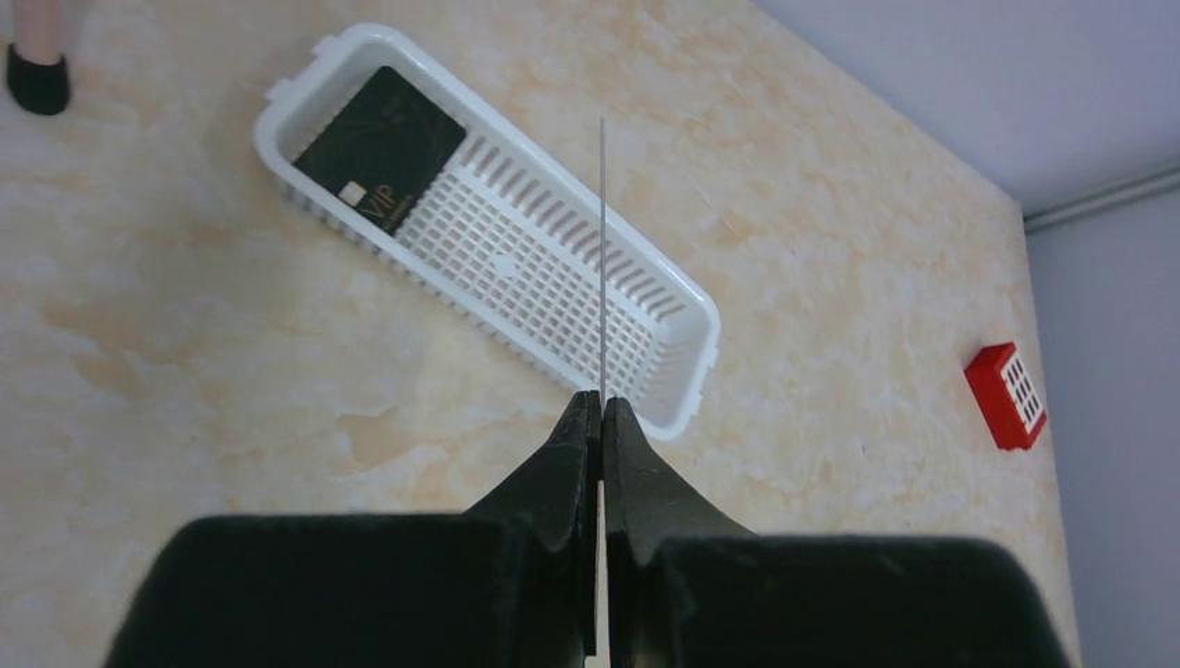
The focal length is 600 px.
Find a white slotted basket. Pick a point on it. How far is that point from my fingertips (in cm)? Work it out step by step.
Where the fingertips would meet: pixel (599, 412), depth ≈ 14.9 cm
White slotted basket: pixel (497, 240), depth ≈ 35.9 cm
Forward = object depth - fingertip depth = 35.9 - 14.9 = 21.0 cm
Right of the fingertips ≈ -6.1 cm
Down from the fingertips ≈ -7.5 cm
Total distance = sqrt(forward^2 + right^2 + down^2) = sqrt(21.0^2 + (-6.1)^2 + (-7.5)^2) = 23.1 cm
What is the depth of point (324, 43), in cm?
28.9
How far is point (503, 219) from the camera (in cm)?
36.5
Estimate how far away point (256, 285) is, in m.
0.287
